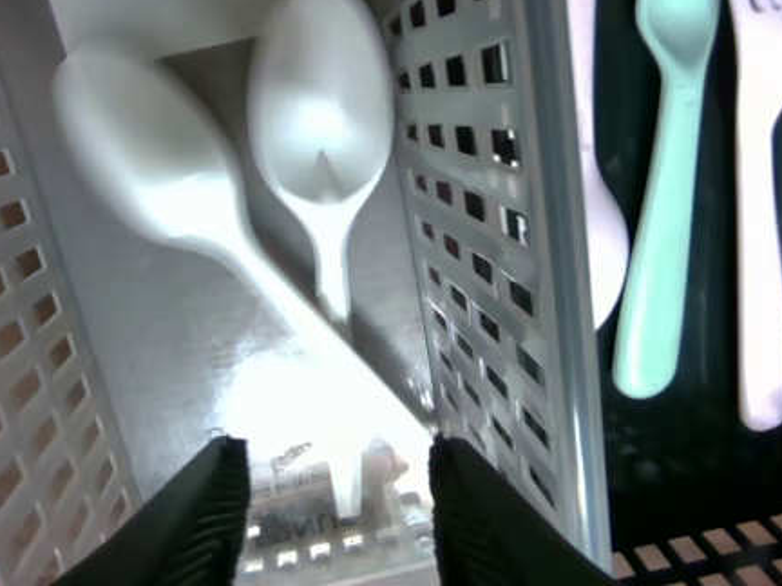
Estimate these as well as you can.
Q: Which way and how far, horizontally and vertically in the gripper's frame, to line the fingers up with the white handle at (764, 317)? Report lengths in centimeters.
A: 13.9 to the right / 2.6 down
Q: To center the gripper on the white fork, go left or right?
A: right
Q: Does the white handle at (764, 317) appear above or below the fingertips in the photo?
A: above
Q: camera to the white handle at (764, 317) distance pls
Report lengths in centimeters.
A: 18.6
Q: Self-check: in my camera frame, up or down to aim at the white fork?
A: up
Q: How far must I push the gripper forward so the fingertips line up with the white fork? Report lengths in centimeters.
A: 10.5
